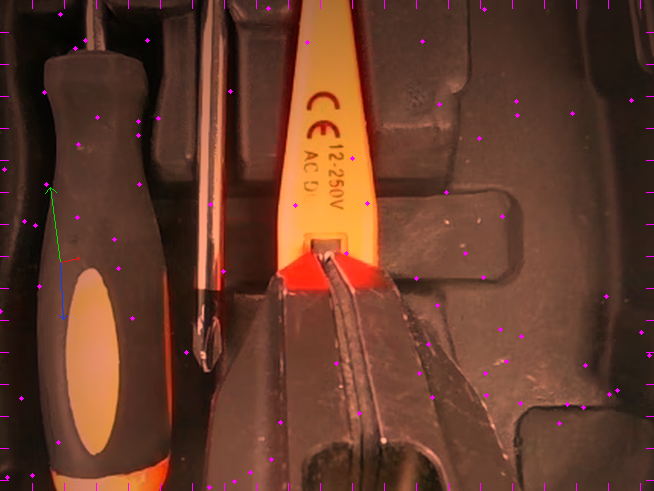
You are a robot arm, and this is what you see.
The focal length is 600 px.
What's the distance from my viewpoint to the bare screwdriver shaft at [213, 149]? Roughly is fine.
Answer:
11 centimeters
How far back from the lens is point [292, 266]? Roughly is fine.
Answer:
11 centimeters
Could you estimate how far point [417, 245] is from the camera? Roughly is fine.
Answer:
12 centimeters
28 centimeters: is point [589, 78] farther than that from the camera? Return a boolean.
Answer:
False
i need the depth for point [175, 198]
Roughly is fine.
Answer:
11 centimeters
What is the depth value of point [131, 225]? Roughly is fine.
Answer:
10 centimeters
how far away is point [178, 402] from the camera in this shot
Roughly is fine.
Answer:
11 centimeters
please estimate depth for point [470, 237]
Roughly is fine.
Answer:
13 centimeters
